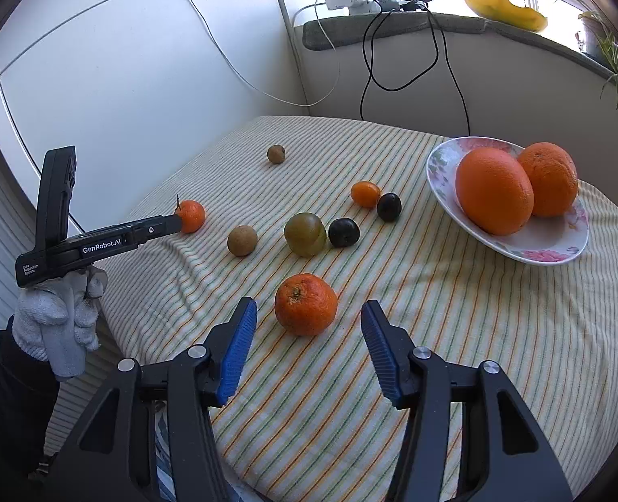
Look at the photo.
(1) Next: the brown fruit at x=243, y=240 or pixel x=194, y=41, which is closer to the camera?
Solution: the brown fruit at x=243, y=240
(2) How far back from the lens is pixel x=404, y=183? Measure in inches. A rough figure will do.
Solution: about 9 inches
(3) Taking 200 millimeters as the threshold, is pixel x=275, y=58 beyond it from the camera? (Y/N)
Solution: Y
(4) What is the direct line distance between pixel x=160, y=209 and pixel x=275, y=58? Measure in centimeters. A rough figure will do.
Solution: about 45 centimeters
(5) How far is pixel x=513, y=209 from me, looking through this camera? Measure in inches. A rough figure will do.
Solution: about 5 inches
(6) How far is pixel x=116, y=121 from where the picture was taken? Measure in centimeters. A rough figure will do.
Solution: about 27 centimeters
